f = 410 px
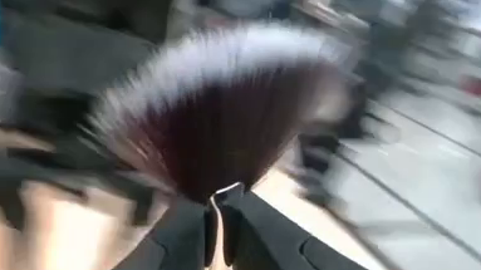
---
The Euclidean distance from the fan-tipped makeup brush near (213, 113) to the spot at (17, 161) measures 0.146 metres.
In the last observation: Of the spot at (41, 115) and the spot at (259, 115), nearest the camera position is the spot at (259, 115).
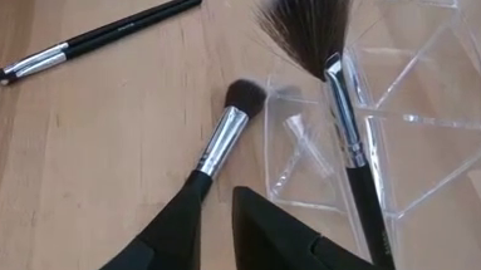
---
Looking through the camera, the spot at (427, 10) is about 0.333 metres away.
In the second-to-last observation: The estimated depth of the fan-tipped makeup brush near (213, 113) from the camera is 0.099 metres.
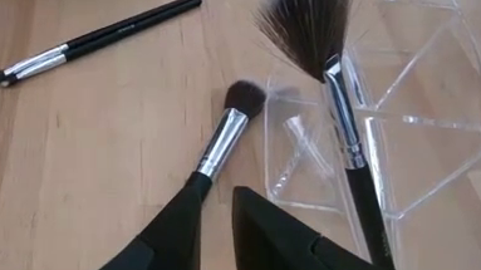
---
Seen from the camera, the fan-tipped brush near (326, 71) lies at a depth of 0.134 metres.
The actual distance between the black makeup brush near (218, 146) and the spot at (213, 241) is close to 0.050 metres.
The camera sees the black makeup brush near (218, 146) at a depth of 0.216 metres.
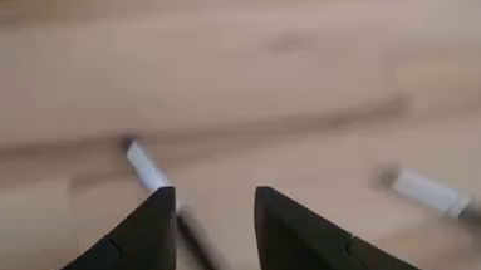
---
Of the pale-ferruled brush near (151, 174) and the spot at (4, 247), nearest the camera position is the spot at (4, 247).
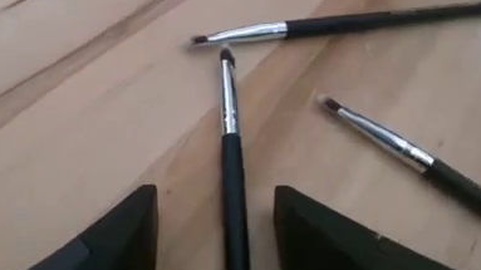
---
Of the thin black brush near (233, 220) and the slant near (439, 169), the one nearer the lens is the thin black brush.
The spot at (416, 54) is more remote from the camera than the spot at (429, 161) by 0.036 metres.
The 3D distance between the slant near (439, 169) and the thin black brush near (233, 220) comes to 0.064 metres.
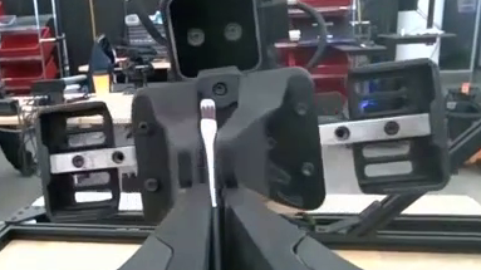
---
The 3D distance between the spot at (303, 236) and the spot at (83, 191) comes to 0.146 metres.
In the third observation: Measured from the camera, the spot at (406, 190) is 0.235 metres away.
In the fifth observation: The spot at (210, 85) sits 0.136 metres from the camera.
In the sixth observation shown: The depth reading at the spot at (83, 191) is 0.193 metres.
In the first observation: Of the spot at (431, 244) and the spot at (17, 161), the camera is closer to the spot at (17, 161).
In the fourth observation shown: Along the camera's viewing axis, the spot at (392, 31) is 0.222 metres out.
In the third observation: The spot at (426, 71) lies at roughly 0.294 metres from the camera.
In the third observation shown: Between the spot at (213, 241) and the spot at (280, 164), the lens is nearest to the spot at (213, 241).
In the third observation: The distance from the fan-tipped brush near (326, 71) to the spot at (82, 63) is 0.164 metres.
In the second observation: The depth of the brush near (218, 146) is 0.215 metres.
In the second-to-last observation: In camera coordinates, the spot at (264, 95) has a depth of 0.138 metres.
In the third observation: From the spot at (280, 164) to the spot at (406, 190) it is 0.069 metres.
